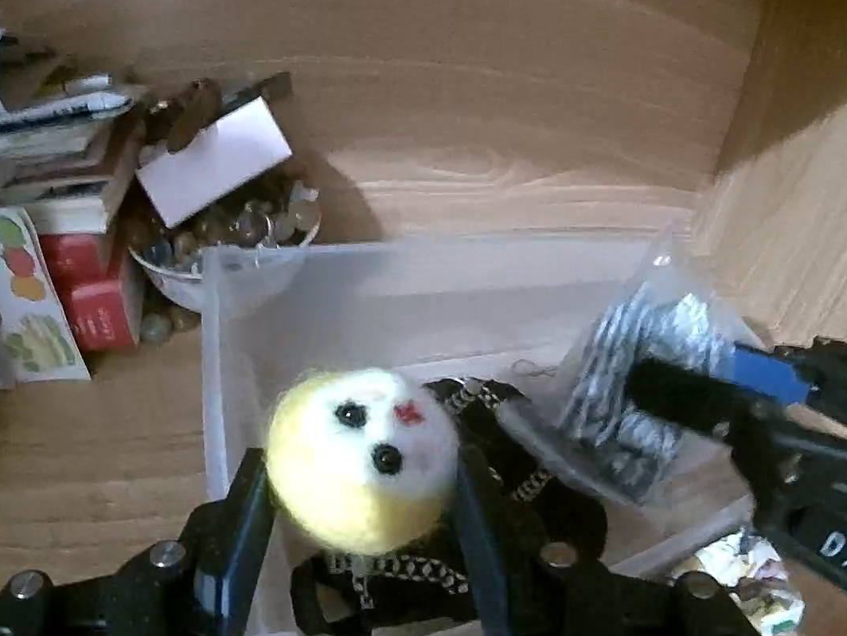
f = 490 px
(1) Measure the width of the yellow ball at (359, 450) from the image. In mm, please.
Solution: 44 millimetres.
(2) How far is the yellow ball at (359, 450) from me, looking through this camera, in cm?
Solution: 10.3 centimetres.
